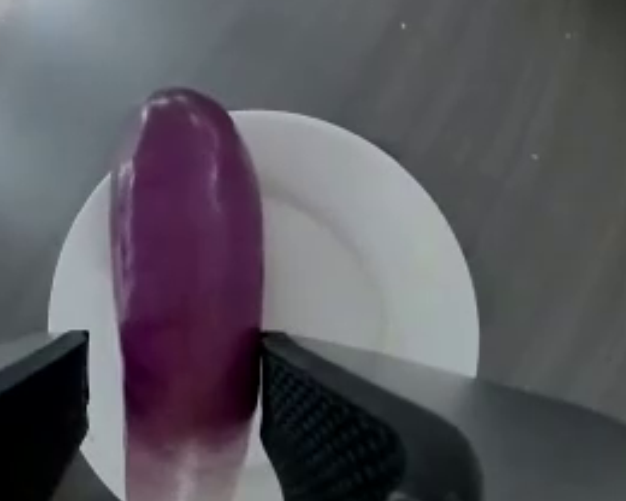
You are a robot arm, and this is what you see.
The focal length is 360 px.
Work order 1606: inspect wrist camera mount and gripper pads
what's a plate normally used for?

Serving or holding food

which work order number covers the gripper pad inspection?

1606

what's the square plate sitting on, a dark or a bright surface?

Plate is round, on a dark surface

Estimate the camera's range to pixel (485, 27). Give it in inches.

around 4.9 inches

Find which of the white plate near (391, 254) and pixel (58, 87) lies farther from the camera.

pixel (58, 87)

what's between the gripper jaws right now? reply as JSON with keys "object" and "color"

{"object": "long rounded eggplant-like item", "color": "purple"}

